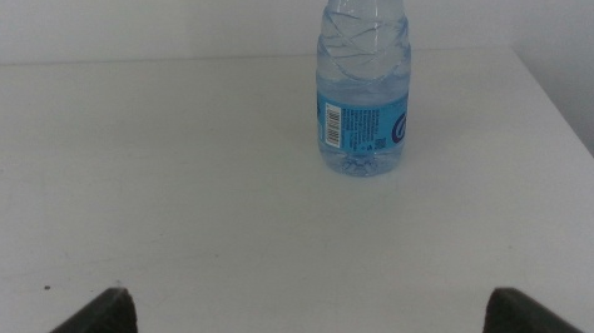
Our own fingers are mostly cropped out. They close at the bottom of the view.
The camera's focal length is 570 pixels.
What's the camera depth reading for the bottle? (in centimetres) Answer: Approximately 36 centimeters.
Relative to the gripper's current aim, how far over and up or down is the bottle? (in centimetres) Answer: Jog 5 centimeters right and 2 centimeters up.
